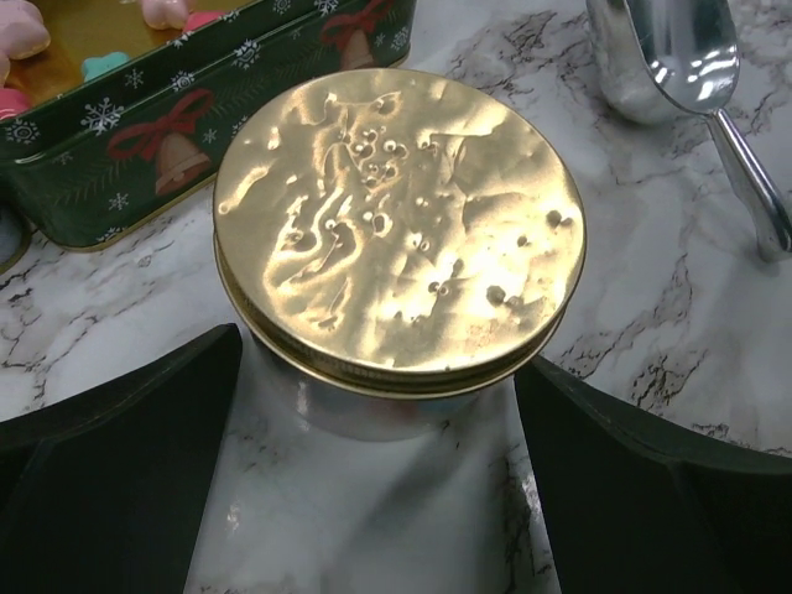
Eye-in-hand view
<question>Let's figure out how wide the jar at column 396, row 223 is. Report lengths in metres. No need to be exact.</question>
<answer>About 0.08 m, judging by the image.</answer>
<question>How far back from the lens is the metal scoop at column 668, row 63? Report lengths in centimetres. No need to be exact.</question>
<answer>Depth: 19 cm.</answer>
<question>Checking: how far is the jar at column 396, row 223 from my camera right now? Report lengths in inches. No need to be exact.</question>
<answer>I'd estimate 4 in.</answer>
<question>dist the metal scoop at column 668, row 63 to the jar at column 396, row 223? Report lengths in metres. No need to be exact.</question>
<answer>About 0.16 m.</answer>
